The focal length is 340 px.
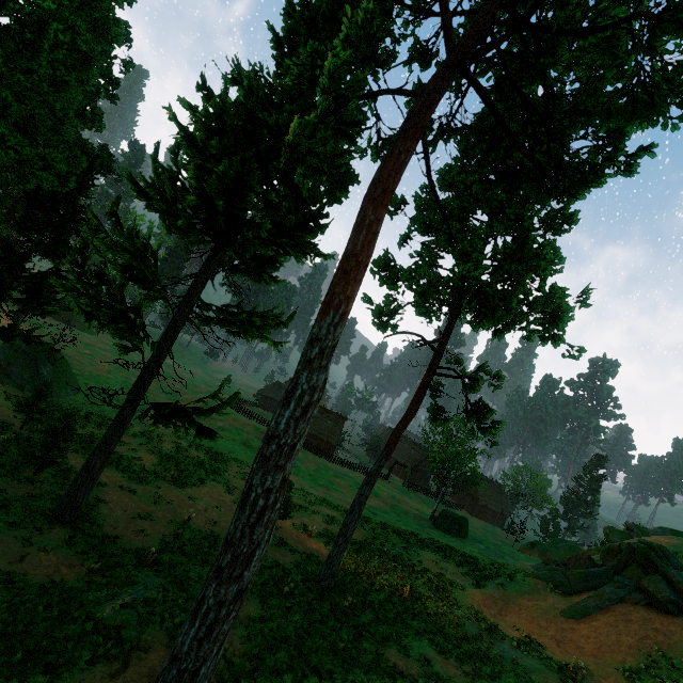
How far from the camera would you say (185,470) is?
27.4 m

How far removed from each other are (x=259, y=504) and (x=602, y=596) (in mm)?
23923

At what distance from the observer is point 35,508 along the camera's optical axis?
14906mm

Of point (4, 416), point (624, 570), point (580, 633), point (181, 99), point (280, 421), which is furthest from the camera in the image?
point (4, 416)

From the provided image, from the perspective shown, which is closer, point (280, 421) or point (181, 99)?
point (280, 421)

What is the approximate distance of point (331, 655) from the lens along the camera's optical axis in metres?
12.6

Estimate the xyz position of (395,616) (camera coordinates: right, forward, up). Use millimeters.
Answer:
(2725, 17266, -13893)

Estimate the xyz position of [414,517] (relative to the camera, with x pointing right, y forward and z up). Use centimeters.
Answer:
(912, 4262, -2191)

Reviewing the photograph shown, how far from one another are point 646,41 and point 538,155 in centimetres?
530

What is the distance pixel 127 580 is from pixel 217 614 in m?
8.61

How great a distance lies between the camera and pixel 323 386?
8500 millimetres

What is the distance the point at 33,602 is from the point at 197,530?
30.4 feet

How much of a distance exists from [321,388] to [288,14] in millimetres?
19300

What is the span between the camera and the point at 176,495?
22.8 metres

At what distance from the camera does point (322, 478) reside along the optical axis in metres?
44.6

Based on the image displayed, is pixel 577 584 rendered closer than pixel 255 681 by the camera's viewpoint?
No

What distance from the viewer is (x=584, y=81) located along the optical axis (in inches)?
479

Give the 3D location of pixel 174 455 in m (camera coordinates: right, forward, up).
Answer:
(-14.37, 29.39, -9.78)

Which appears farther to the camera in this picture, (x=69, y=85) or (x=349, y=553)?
(x=349, y=553)

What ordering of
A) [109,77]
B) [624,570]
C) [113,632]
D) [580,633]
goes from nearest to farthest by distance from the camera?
[113,632] < [580,633] < [624,570] < [109,77]

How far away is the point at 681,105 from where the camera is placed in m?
9.11

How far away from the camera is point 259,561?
7805 millimetres

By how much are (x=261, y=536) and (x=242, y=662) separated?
23.2ft
